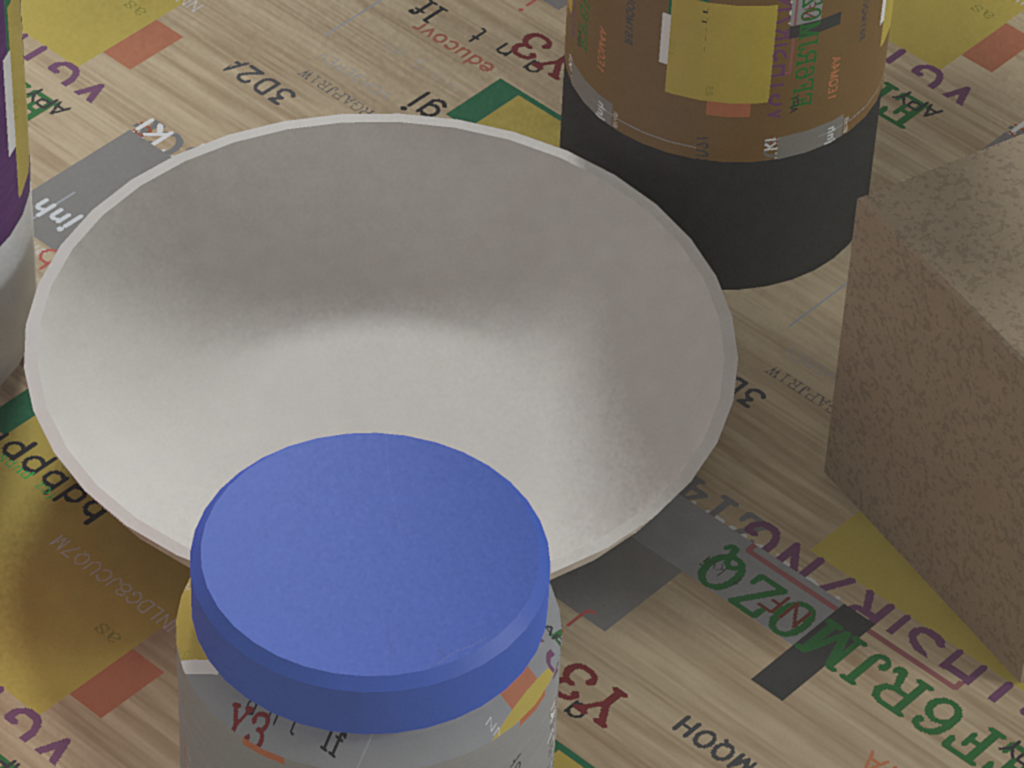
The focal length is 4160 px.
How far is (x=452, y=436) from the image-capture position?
3.092 feet

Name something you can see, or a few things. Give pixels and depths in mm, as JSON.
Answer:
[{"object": "bowl", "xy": [382, 323], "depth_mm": 969}]

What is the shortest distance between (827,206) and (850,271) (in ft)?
0.274

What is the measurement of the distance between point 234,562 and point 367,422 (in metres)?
0.202

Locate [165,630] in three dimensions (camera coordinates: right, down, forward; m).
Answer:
(-0.075, 0.053, 0.901)

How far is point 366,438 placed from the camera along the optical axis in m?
0.769

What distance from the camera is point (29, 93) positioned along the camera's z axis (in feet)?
3.384

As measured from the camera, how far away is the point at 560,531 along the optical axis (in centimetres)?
91.5

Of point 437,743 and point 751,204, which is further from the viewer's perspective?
point 751,204

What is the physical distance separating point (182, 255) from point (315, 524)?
0.222 metres

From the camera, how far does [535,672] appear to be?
2.466 ft

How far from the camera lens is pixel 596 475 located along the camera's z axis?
930 millimetres

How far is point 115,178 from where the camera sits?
1009 millimetres

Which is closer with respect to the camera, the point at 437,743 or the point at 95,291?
the point at 437,743

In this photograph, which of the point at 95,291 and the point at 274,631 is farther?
the point at 95,291

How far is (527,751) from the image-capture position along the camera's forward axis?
29.77 inches

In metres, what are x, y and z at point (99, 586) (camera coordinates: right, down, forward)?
(-0.090, 0.044, 0.910)

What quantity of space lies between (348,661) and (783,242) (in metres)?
0.282
